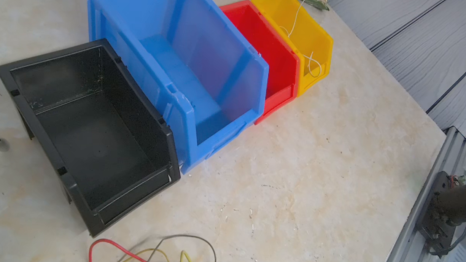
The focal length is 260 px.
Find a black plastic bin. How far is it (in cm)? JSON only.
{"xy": [102, 133], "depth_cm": 33.3}
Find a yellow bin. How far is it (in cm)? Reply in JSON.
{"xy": [310, 42], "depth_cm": 50.3}
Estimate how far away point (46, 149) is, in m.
0.233
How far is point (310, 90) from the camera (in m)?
0.528
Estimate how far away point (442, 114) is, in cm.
70.0
